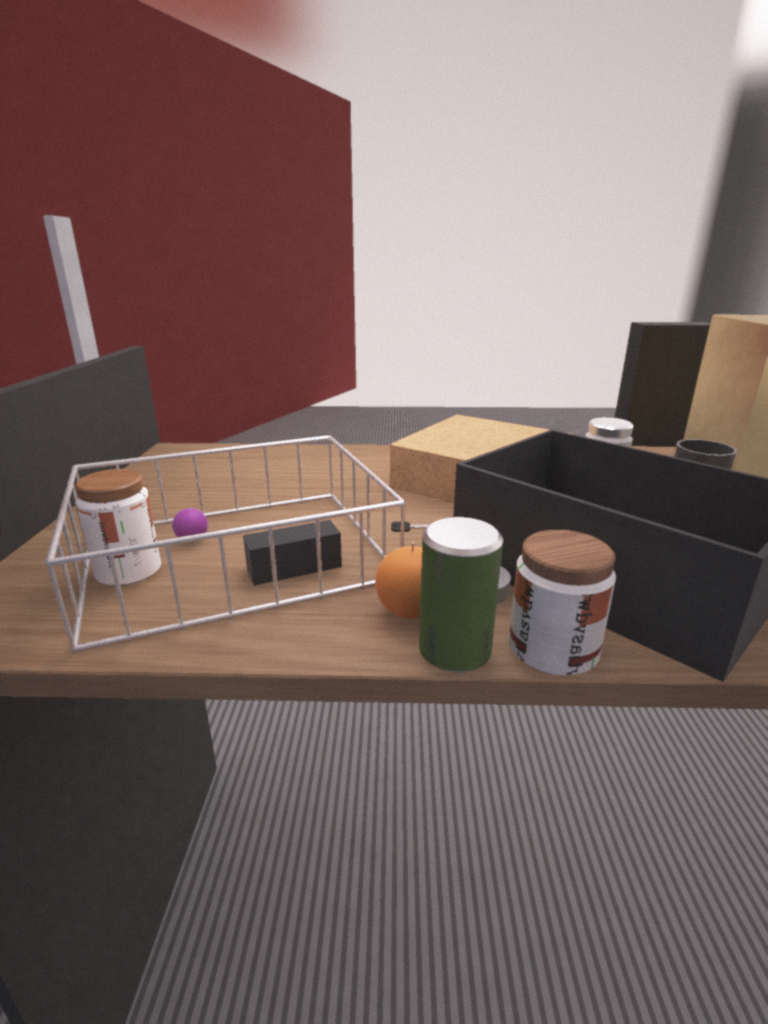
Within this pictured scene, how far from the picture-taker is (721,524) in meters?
0.616

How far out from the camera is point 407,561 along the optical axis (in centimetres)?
52.5

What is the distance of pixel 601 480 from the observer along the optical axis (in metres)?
0.705

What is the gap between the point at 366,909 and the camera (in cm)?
114.9

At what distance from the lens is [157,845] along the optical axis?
43.42 inches

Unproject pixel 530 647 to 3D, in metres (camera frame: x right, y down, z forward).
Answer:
(0.126, 0.116, 0.473)

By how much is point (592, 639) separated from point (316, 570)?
0.308 metres

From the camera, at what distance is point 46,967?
0.752 metres

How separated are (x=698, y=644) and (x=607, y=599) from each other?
102 mm

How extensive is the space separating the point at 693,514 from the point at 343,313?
5.152m

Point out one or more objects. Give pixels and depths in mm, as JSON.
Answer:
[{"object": "ball", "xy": [189, 523], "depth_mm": 678}, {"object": "can", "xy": [459, 593], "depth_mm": 441}]

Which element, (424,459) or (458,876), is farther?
(458,876)

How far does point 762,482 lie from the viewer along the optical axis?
1.888 ft

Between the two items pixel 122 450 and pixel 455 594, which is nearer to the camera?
pixel 455 594

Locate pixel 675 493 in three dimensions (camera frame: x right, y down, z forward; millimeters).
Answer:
(340, -22, 643)

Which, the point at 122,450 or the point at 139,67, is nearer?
the point at 122,450

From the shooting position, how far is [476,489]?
60.6 cm

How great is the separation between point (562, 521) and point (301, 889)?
108.9cm
